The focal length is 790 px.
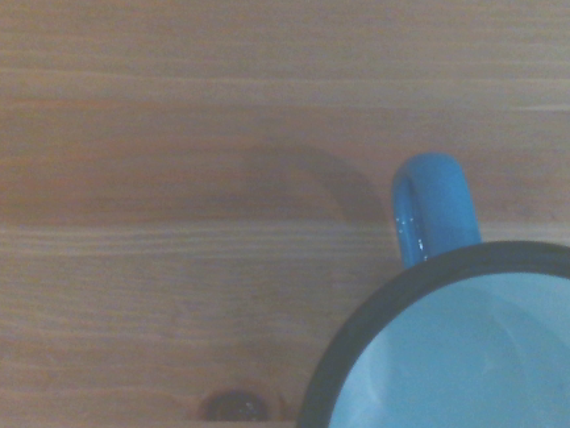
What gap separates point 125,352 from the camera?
232 mm

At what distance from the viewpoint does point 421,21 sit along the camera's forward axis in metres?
0.25

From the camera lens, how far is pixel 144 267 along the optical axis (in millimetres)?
235

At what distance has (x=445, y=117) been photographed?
242 millimetres

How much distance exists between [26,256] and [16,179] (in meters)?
0.02

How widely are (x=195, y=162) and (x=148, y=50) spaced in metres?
0.04

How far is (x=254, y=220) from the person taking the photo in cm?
23.7

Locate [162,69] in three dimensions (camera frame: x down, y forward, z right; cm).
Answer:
(-4.4, 24.4, -3.7)

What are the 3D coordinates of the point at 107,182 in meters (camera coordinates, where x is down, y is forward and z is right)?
(-0.009, 0.239, -0.053)

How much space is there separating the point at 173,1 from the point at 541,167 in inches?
4.87

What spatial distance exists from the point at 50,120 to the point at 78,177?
1.9 centimetres

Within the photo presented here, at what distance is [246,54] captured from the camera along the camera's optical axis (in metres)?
0.24

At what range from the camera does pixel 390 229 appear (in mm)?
237

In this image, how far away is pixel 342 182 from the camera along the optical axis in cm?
23.9

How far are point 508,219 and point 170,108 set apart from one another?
107mm

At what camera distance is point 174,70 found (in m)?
0.24

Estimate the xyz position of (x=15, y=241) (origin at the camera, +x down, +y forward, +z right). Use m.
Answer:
(0.008, 0.237, -0.078)

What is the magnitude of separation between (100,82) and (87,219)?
0.137 feet
